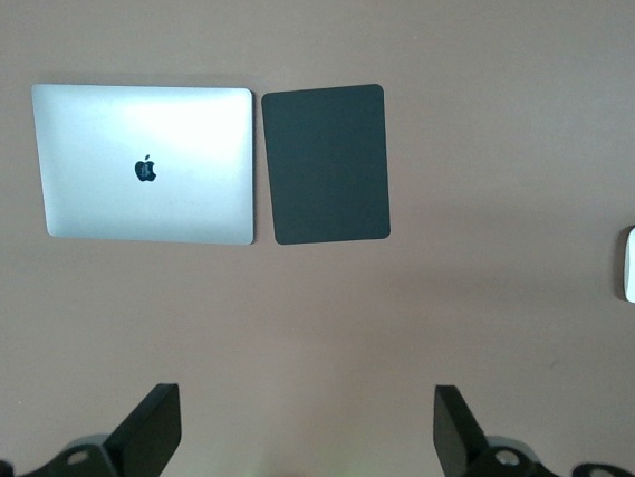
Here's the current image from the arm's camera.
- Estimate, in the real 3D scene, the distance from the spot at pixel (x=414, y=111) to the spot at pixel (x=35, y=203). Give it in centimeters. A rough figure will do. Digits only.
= 56
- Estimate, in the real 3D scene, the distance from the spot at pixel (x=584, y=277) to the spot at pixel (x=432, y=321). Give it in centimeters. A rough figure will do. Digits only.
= 22
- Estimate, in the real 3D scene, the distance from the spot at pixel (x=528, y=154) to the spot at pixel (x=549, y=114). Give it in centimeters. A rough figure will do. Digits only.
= 6
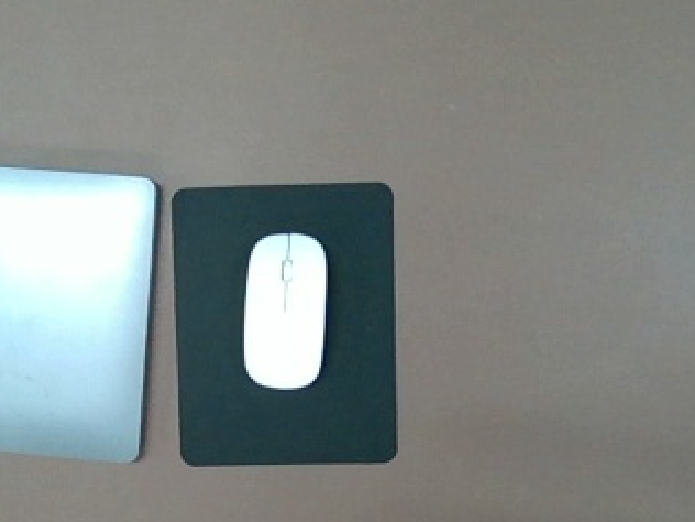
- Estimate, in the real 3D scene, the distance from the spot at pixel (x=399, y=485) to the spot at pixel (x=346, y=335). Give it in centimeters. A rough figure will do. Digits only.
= 12
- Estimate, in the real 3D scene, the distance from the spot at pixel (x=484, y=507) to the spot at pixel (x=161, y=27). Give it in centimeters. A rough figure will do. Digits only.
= 43
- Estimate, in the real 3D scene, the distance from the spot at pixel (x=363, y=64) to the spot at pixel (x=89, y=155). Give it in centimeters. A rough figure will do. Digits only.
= 21
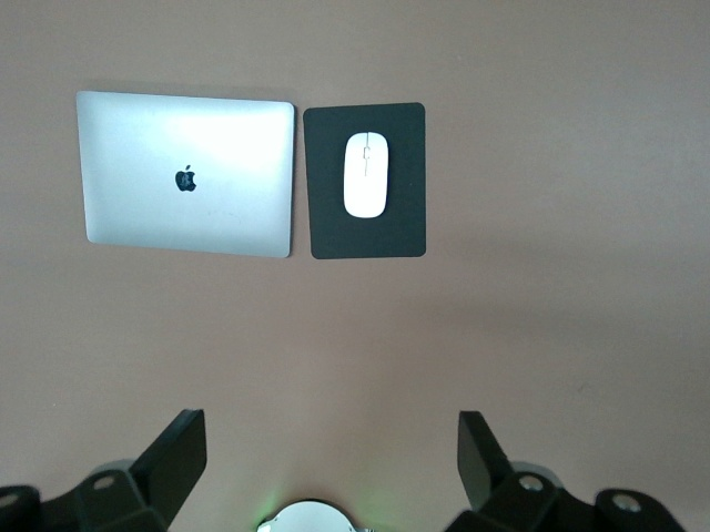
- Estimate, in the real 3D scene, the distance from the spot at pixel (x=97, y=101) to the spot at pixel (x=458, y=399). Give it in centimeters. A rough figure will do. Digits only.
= 68
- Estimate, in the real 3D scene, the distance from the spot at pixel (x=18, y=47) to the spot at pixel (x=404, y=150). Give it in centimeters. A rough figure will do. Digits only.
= 55
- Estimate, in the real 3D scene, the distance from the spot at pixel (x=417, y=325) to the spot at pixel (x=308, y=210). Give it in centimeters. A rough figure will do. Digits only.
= 23
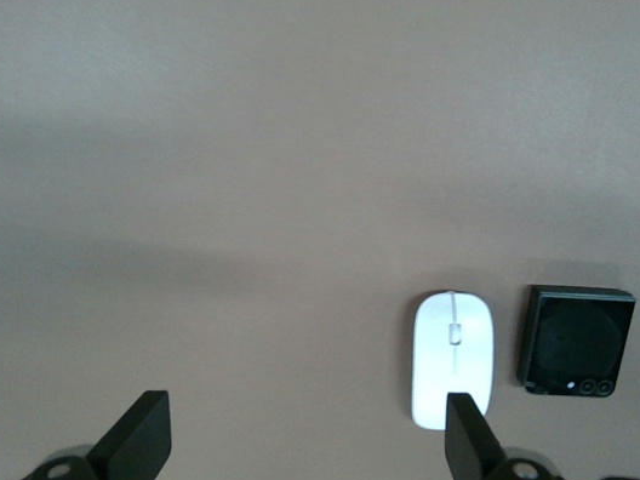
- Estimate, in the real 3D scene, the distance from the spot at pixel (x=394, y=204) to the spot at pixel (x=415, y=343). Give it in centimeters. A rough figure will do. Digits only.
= 10
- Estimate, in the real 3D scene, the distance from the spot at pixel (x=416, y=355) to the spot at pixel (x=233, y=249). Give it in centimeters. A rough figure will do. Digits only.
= 15
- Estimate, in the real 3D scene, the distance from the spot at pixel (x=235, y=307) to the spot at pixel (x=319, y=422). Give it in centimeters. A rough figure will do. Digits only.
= 12
